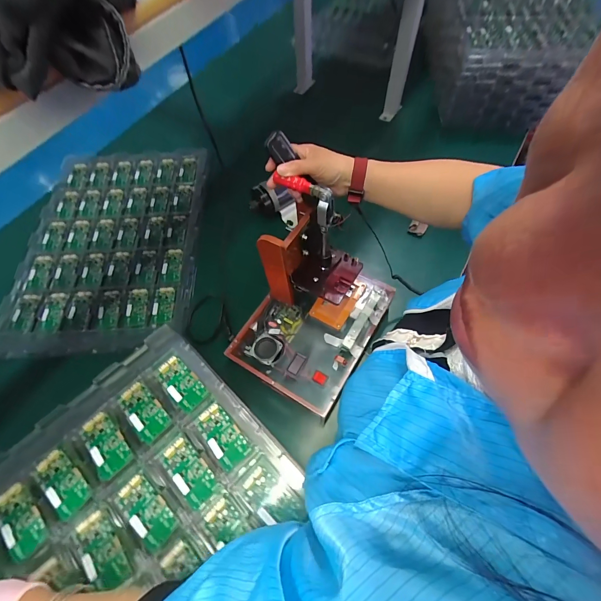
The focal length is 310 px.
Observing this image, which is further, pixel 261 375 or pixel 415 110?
pixel 415 110

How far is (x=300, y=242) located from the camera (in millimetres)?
526

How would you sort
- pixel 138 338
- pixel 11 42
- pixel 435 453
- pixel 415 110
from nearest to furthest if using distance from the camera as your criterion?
pixel 435 453
pixel 11 42
pixel 138 338
pixel 415 110

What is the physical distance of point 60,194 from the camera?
2.990 feet

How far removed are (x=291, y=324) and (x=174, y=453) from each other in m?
0.333

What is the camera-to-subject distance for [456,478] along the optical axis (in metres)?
0.161

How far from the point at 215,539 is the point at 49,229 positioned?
87.9 cm

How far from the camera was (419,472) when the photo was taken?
0.578 ft

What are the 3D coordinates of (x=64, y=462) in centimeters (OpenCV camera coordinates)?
(-35.7, 24.5, 46.7)

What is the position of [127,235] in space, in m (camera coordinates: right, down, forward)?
(-0.465, -0.174, 0.842)

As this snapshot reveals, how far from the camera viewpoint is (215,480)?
1.487 feet

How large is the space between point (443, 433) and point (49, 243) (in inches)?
39.94

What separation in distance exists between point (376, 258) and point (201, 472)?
2.014 feet

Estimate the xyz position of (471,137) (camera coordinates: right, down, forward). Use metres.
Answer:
(0.518, -0.492, 0.953)

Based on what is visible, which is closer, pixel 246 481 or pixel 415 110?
pixel 246 481

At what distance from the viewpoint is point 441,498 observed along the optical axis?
15.9 cm

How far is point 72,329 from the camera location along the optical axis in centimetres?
72.5

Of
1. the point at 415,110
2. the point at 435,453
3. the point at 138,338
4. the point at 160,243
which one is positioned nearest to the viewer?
the point at 435,453

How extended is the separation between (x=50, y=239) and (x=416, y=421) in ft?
3.299

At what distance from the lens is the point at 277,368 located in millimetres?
651

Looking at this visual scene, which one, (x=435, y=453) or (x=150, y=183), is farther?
(x=150, y=183)

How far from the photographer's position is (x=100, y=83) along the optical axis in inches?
11.00

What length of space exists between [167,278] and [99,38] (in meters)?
0.570
